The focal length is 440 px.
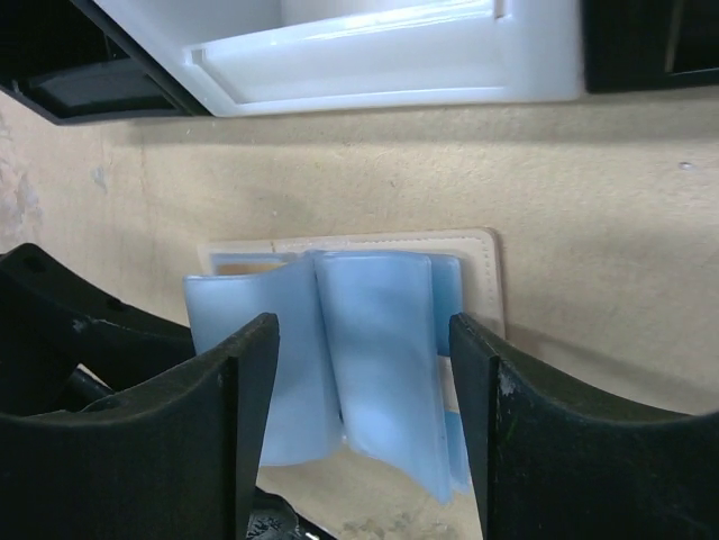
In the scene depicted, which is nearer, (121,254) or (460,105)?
(460,105)

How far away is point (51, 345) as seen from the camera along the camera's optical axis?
0.564 ft

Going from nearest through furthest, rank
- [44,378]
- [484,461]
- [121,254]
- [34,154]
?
[484,461] → [44,378] → [121,254] → [34,154]

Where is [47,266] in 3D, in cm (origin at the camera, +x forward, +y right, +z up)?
(17.1, -12.5, 0.4)

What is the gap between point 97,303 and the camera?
0.17 m

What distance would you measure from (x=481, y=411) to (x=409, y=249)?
7.3 cm

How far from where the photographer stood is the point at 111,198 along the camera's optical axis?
0.27 meters

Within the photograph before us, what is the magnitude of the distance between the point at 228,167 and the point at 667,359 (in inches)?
7.47

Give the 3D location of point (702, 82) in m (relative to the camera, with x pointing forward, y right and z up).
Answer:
(0.085, 0.065, 0.037)

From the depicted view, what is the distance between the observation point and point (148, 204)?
0.25 m

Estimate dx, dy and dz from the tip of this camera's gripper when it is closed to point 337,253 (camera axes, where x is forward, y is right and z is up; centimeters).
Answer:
(2.5, -1.0, 2.5)

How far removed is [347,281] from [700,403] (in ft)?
0.40

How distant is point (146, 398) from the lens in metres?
0.08

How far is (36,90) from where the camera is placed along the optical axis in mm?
194

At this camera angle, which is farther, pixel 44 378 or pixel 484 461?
pixel 44 378

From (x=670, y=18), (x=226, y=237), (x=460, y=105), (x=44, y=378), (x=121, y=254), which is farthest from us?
(x=121, y=254)

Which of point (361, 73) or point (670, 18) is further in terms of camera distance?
point (361, 73)

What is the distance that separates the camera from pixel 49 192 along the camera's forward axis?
1.032 feet

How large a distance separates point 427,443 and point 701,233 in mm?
112

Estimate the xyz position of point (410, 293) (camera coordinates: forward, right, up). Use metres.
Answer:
(0.156, 0.015, -0.006)

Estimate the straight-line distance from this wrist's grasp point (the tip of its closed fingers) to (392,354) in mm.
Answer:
25

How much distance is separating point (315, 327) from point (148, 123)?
147 millimetres

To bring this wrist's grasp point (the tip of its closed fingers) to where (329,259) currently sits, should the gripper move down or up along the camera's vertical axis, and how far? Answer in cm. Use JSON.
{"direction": "up", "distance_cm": 2.2}

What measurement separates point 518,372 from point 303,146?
129mm

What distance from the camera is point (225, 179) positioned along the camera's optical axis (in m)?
0.21

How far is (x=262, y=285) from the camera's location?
16.5 cm

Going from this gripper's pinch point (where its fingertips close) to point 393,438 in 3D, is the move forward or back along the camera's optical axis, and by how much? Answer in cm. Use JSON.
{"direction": "forward", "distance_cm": 2.9}
